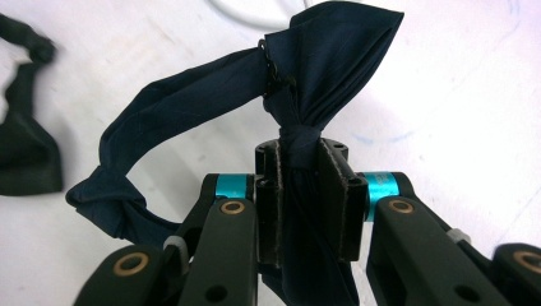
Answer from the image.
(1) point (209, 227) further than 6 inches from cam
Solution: No
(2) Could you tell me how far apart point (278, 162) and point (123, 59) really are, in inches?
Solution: 6.3 inches
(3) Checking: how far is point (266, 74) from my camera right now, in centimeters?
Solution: 9.5 centimeters
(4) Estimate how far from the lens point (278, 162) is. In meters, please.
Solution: 0.086 meters
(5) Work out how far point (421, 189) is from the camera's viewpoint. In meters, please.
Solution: 0.159 meters
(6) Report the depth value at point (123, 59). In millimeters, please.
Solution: 187 millimeters
